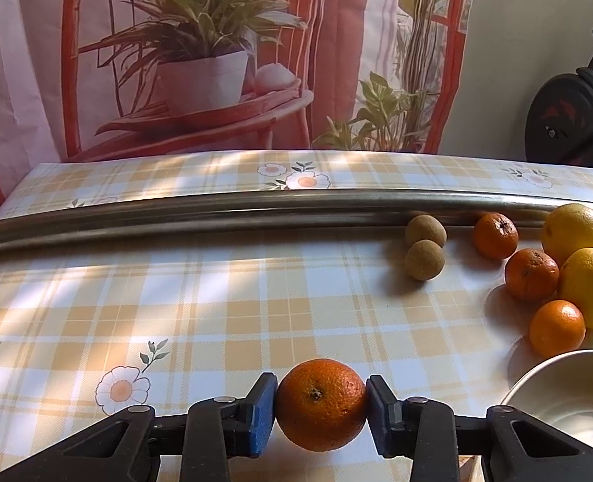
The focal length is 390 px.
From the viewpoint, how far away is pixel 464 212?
0.28m

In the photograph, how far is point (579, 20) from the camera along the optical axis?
1021mm

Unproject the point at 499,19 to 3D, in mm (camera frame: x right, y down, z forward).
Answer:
(693, -815, 1085)

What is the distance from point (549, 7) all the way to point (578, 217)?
54.26 inches

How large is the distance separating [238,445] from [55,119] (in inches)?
18.83

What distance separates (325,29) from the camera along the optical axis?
0.60m

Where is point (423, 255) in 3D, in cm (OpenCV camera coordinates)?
(7.8, 0.8, 23.4)

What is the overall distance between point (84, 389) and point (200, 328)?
0.245 ft

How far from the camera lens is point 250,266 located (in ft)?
0.82

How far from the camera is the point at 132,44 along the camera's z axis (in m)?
0.42

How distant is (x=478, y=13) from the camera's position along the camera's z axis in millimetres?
1079

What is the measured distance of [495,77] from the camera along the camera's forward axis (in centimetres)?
121.9

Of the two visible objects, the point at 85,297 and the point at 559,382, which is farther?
the point at 85,297

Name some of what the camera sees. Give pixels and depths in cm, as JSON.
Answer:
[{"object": "small orange mandarin", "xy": [322, 405], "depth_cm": 12.2}, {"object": "long metal pole", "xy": [222, 214], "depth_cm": 26.4}]

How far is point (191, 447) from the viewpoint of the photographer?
7.3 centimetres

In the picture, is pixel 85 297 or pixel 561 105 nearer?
pixel 85 297

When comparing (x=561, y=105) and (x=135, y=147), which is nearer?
(x=135, y=147)

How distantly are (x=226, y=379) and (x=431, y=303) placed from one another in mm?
130
